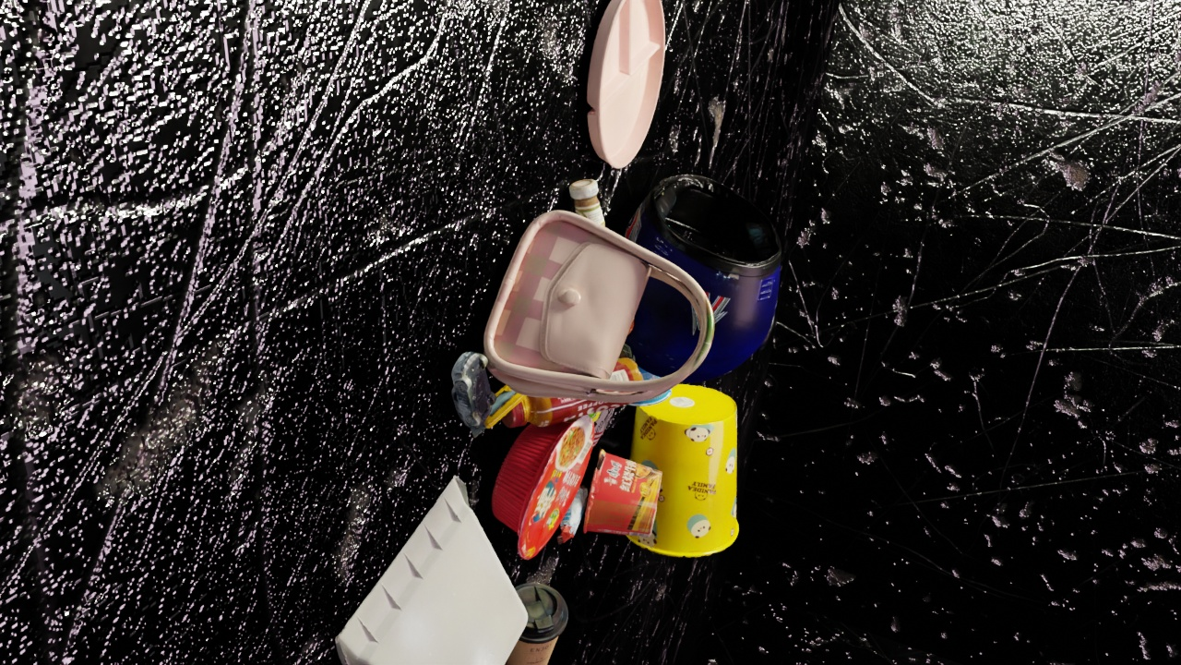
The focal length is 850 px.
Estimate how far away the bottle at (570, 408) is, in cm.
101.1
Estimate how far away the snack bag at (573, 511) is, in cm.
132.6
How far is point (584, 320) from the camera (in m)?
0.855
